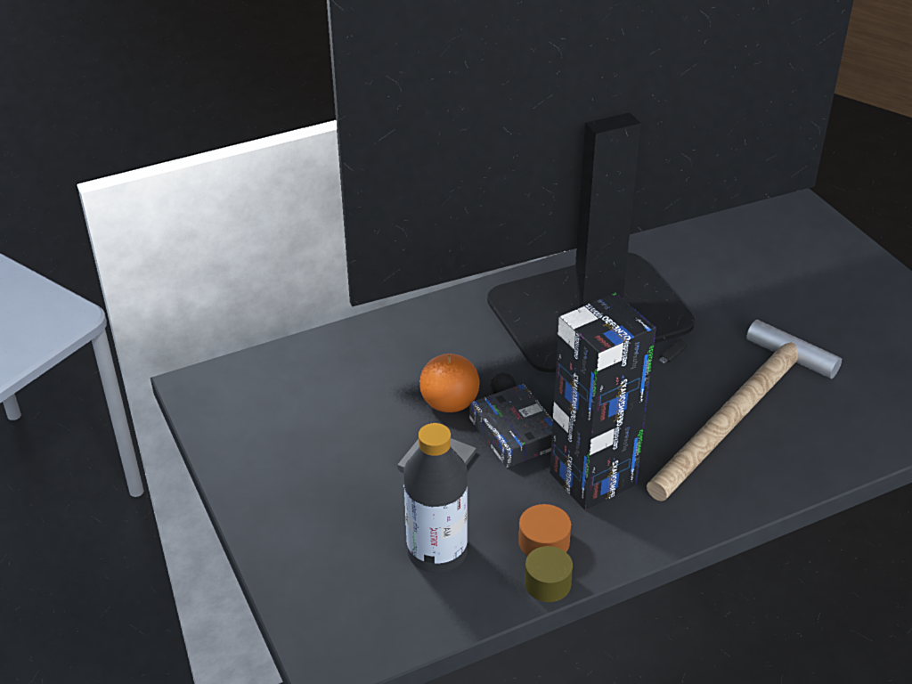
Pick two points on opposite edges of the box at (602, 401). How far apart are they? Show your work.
True span ≈ 9.3 cm
Opposite edges: (554, 398), (646, 404)
Apparent span = √((646 − 554)² + (404 − 398)²) = 92 px
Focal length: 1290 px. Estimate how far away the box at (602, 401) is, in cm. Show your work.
Depth = focal length × true span / apparent span = 1290 × 9.3 / 92 = 130.4 cm
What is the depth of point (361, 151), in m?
1.31
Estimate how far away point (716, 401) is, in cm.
147.2
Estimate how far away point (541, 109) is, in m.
1.37
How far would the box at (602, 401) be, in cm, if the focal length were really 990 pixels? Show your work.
Depth = focal length × true span / apparent span = 990 × 9.3 / 92 = 100.1 cm
